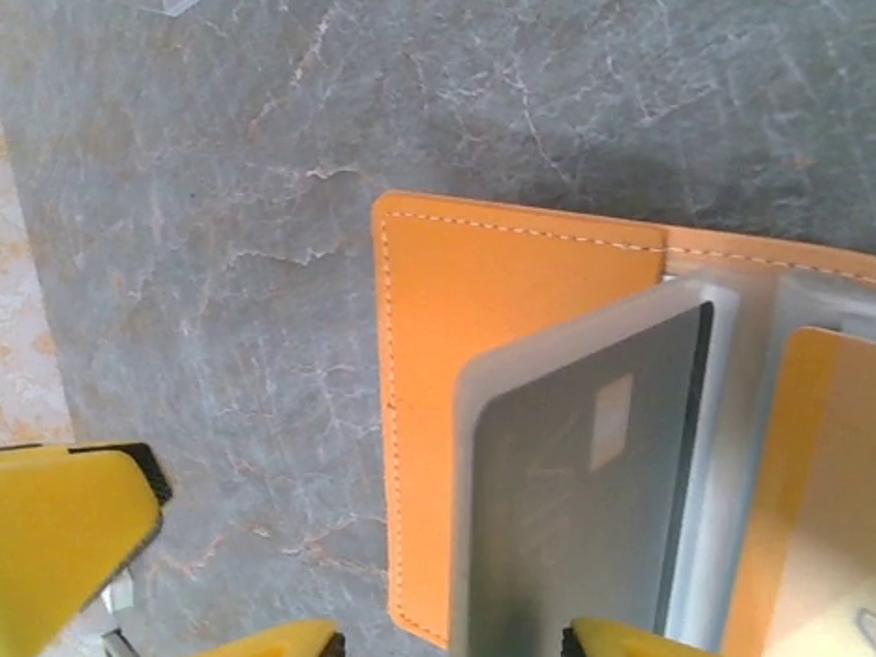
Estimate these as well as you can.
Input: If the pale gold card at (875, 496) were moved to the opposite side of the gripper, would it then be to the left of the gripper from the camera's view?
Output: yes
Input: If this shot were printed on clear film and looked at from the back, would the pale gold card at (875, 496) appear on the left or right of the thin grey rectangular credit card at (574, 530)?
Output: left
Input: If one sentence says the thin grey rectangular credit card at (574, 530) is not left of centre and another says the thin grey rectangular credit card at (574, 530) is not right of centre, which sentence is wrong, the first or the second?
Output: the second
